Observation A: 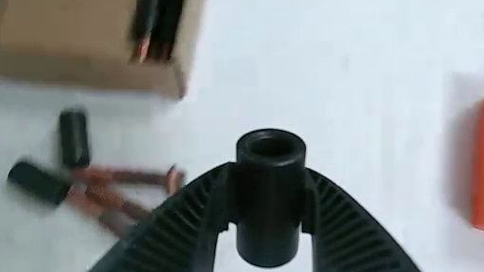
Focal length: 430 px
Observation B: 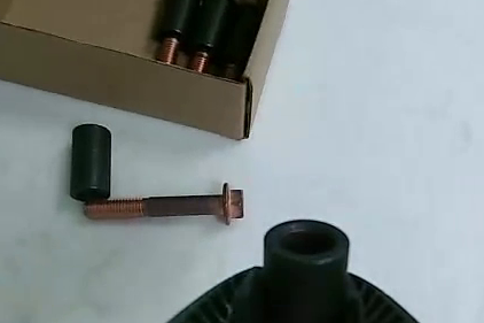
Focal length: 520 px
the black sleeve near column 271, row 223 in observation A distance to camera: 131 millimetres
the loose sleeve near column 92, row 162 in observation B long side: 37 millimetres
